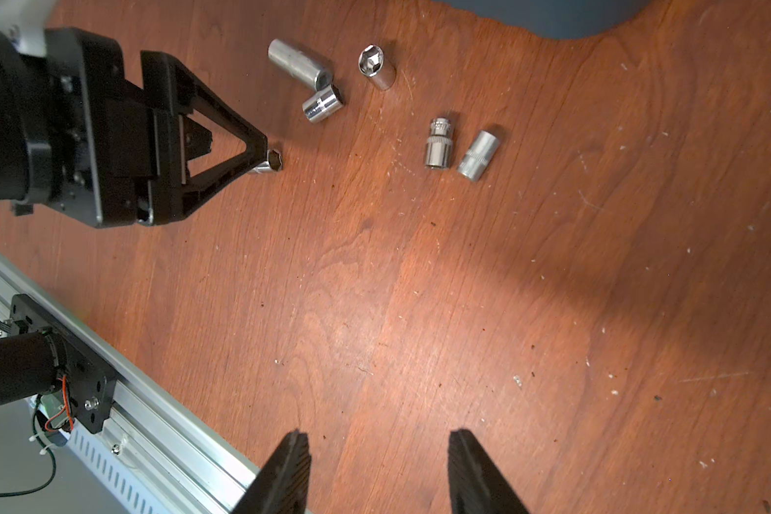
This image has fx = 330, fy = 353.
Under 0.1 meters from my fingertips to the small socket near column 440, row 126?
no
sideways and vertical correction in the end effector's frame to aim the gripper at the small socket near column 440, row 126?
right 0.030 meters, up 0.070 meters
